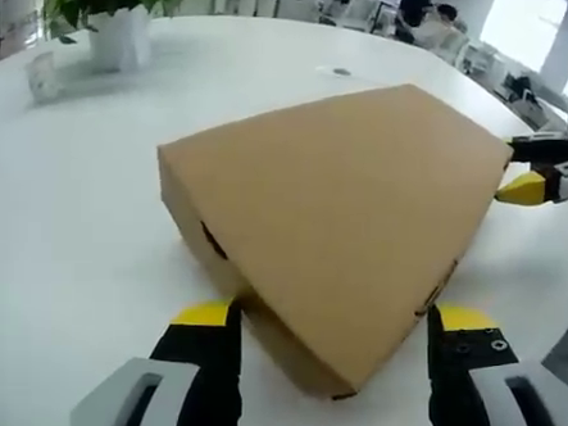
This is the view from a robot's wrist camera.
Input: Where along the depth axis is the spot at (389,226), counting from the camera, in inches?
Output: 4.9 inches
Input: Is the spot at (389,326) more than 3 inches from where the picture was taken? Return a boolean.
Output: True
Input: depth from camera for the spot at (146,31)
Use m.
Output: 0.416 metres
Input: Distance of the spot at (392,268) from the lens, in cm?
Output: 10.9 centimetres
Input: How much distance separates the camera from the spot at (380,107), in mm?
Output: 207 millimetres
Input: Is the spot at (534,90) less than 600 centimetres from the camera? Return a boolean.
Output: True
